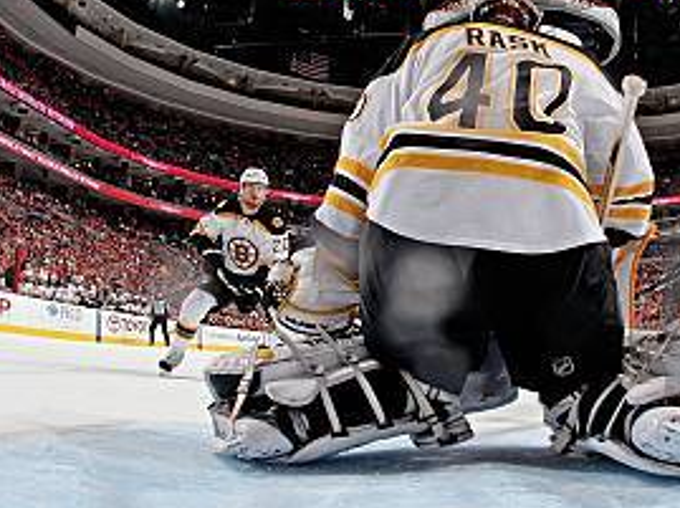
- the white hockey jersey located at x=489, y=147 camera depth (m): 2.993
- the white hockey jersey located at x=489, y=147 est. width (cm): 73.7
